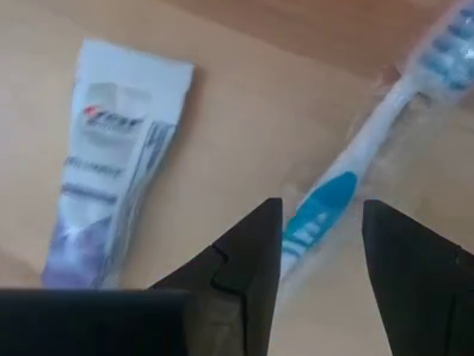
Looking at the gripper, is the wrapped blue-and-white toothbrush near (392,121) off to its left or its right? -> Right
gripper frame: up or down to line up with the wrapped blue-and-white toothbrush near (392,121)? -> Up
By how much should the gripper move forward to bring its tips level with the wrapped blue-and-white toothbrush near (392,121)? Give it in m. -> 0.022 m
